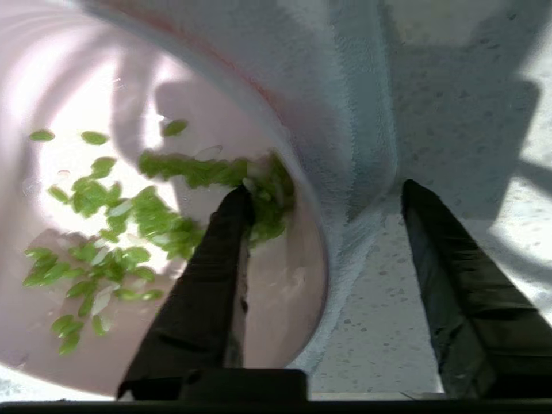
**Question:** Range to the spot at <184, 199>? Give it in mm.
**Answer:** About 142 millimetres.

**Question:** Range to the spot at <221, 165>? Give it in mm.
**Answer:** About 133 millimetres.

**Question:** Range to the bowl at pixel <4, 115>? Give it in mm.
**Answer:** About 132 millimetres.

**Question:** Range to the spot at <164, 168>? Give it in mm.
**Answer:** About 137 millimetres.

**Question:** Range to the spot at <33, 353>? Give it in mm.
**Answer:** About 153 millimetres.

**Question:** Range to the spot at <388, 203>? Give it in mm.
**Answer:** About 127 millimetres.

